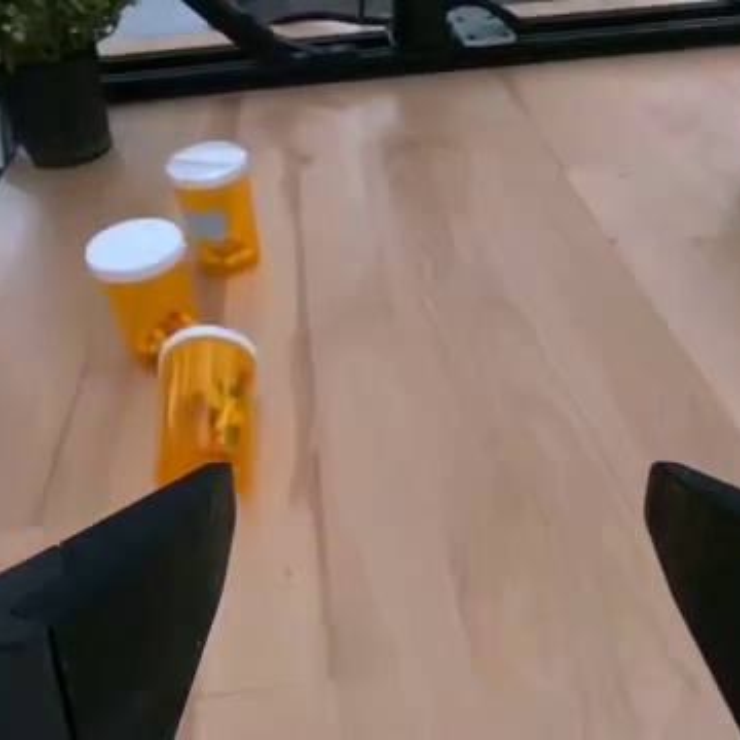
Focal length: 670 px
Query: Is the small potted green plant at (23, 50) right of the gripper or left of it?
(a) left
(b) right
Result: (a)
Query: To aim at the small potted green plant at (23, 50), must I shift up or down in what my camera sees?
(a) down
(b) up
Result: (b)
